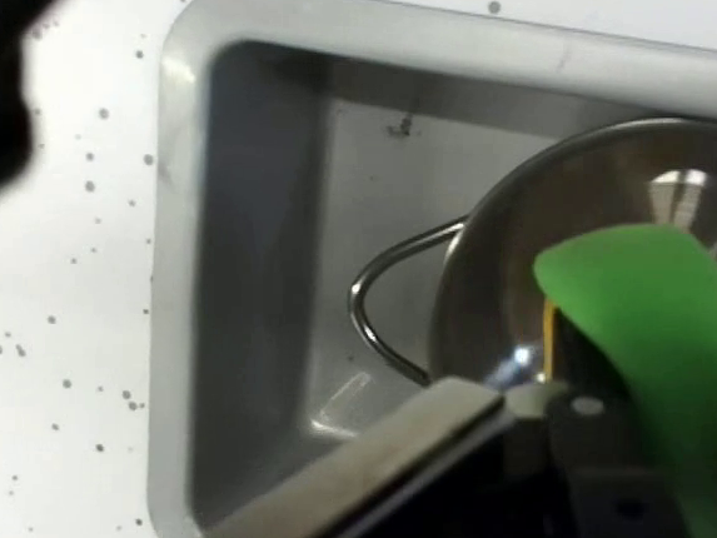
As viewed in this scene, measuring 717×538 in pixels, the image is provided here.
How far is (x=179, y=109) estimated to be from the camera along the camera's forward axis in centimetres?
25.5

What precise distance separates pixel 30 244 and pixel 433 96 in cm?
14.1

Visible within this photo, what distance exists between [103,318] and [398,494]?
21.7cm

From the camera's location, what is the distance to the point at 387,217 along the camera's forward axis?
0.992 feet

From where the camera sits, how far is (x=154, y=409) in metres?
0.293

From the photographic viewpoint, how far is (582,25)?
212 millimetres

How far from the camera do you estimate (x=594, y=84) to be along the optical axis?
209 mm

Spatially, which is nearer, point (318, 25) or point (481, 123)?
point (318, 25)

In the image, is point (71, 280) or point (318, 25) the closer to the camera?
point (318, 25)

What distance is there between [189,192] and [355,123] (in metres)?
0.062

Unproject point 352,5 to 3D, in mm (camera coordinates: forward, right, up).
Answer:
(229, -1, 65)

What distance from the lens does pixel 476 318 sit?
0.758ft

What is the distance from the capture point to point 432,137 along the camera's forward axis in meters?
0.287

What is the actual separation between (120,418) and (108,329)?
0.030 metres

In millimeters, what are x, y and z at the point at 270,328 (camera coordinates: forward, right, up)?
(310, -28, -20)

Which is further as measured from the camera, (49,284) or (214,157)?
(49,284)

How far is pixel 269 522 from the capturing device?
104 mm
